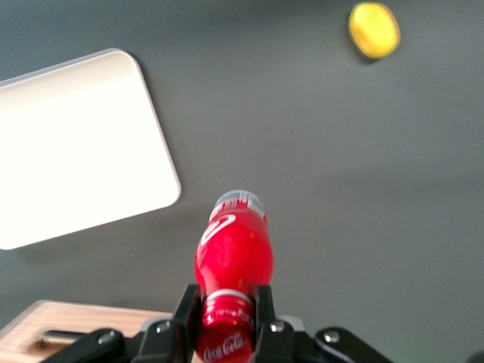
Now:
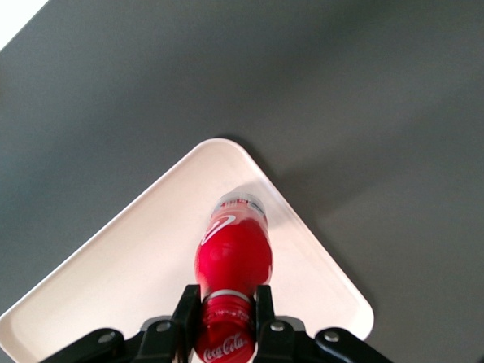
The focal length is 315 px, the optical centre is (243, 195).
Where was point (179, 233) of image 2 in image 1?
[84, 103]
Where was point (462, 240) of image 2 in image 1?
[241, 171]
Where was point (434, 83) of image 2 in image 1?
[253, 78]
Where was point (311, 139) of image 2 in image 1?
[179, 80]
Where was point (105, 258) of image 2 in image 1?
[30, 100]
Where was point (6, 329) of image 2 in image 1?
out of view
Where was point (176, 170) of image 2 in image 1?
[95, 64]
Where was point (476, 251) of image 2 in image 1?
[246, 180]
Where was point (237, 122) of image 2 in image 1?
[141, 52]
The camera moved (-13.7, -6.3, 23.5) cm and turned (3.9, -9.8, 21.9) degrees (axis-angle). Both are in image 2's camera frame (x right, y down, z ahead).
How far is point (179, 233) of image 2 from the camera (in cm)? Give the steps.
Match in image 1: (84, 103)
Lens distortion: small
Corrected for the turn = (84, 103) rotated by (-3.9, 9.8, -21.9) degrees = (131, 182)
Shift in y = 182 − 233 = -51 px
Pixels from centre = 182 − 195 = -13 px
Depth = (focal length × move down − pixels from centre × move ahead) ÷ shift = (315 × (-6.3) − (-13) × 23.5) ÷ (-51) = (-1984.5 − (-305.5)) ÷ (-51) = -1679 ÷ (-51) = 32.9 cm
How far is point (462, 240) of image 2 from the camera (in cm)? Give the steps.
Match in image 1: (241, 171)
Lens distortion: small
Corrected for the turn = (241, 171) rotated by (-3.9, 9.8, -21.9) degrees = (289, 184)
Shift in x = 289 − 462 = -173 px
Pixels from centre = 289 − 243 = 46 px
Depth = (focal length × move right − pixels from centre × move ahead) ÷ shift = (315 × (-13.7) − 46 × 23.5) ÷ (-173) = (-4315.5 − 1081) ÷ (-173) = -5396.5 ÷ (-173) = 31.2 cm
